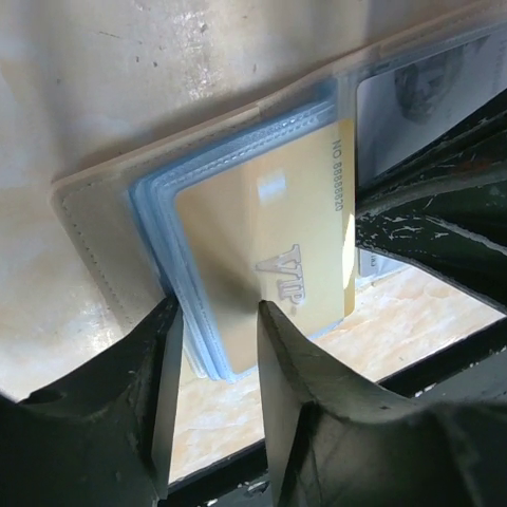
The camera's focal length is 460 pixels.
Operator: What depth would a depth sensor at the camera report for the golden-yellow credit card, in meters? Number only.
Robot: 0.135
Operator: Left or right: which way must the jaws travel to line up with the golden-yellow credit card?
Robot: right
